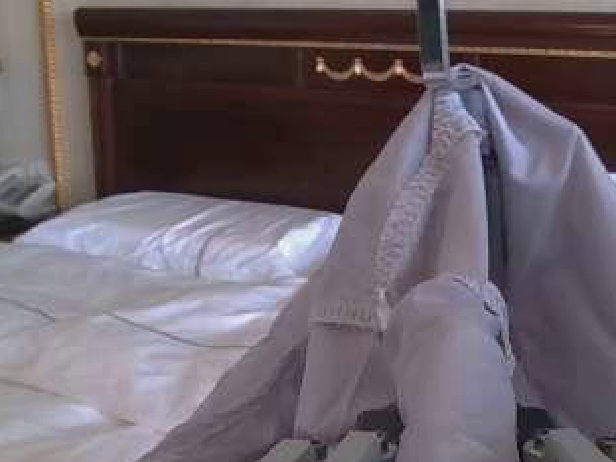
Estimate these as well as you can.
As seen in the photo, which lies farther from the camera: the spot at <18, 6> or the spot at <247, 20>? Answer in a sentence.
Of the spot at <18, 6> and the spot at <247, 20>, the one sitting further away is the spot at <18, 6>.
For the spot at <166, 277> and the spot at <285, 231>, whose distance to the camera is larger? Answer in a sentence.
Of the two, the spot at <166, 277> and the spot at <285, 231>, the farther is the spot at <285, 231>.
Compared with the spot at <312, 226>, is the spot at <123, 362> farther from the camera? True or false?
false
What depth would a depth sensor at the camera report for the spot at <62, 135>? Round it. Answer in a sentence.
Relative to the camera, the spot at <62, 135> sits at a depth of 262 cm.
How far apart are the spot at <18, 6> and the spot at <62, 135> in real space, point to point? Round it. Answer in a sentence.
The segment joining the spot at <18, 6> and the spot at <62, 135> has a length of 42 cm.
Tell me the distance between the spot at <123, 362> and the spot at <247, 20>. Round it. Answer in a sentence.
Measured point to point, the spot at <123, 362> and the spot at <247, 20> are 119 cm apart.
